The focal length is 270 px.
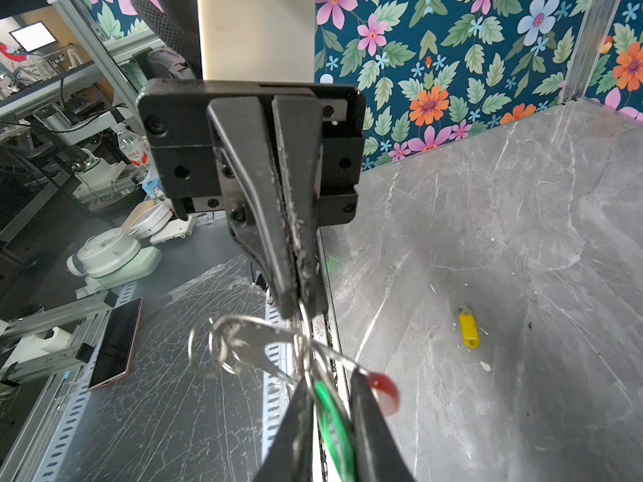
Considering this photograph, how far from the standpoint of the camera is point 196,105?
0.350ft

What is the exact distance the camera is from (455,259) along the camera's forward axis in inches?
18.49

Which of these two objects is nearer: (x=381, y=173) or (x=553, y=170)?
(x=553, y=170)

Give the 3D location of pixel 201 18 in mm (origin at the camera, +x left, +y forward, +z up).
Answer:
(51, 115, 89)

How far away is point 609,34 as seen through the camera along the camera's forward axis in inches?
22.53

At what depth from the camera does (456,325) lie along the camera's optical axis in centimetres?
40.3

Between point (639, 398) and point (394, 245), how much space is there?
1.164 feet

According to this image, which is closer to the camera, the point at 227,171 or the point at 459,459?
the point at 227,171

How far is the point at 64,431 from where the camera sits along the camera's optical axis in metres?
0.482

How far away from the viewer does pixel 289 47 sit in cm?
12.3

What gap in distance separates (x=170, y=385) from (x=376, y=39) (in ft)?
2.472

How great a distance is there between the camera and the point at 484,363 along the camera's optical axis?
0.362m

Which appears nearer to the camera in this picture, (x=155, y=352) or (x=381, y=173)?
(x=155, y=352)

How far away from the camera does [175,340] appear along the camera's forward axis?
0.532 metres

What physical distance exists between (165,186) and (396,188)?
56.6 centimetres

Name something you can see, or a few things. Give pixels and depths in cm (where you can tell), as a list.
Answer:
- thin grey keyring (256, 325)
- green key (330, 413): 8.0 cm
- phone (115, 342): 56.0 cm
- yellow key (468, 329): 38.6 cm

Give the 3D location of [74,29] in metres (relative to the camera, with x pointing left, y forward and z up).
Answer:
(0.439, 0.489, 0.354)

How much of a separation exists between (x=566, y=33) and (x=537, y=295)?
25.04 inches
